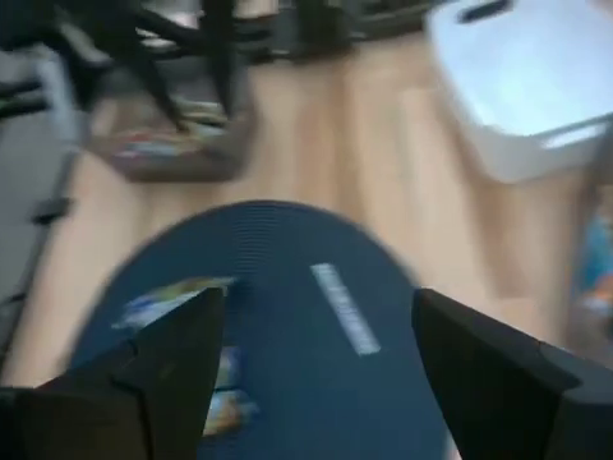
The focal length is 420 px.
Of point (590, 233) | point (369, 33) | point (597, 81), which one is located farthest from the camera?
point (369, 33)

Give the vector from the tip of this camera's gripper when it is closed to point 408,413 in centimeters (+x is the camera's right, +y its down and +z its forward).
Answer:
(7.7, 12.8, 22.7)

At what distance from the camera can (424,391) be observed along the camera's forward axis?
34.2cm

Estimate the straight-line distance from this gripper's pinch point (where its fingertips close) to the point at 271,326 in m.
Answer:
0.297

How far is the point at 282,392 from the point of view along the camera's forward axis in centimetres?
36.3

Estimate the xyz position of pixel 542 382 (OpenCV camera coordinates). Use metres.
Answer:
(0.035, 0.023, 0.063)

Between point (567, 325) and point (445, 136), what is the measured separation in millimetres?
228

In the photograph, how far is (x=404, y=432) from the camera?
33.0 cm

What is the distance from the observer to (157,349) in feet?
0.226

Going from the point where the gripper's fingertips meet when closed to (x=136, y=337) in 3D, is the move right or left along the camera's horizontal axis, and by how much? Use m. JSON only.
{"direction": "left", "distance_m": 0.035}

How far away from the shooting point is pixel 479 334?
8.0 cm

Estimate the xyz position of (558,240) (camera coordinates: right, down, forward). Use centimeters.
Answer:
(22.5, 1.0, 38.5)

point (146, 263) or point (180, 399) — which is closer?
point (180, 399)

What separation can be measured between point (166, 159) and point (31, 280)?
22.7cm

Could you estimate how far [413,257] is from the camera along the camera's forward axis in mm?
405

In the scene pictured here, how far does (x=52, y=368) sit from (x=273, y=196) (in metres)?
0.301

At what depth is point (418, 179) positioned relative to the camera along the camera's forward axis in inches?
17.62

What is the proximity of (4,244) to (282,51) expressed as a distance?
1.744 m

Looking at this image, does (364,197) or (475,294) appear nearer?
(475,294)

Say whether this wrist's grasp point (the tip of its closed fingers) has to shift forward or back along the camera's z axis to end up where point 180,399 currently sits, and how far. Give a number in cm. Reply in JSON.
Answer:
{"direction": "back", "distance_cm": 3.7}

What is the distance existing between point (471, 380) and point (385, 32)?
57.5 cm

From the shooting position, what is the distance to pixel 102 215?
20.32 inches

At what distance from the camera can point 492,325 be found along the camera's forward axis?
0.278ft

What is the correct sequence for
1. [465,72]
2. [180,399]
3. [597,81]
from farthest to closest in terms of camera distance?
[465,72] → [597,81] → [180,399]

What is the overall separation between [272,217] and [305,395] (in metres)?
0.190

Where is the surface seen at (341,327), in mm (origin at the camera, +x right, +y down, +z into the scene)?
(31, 89, 382)
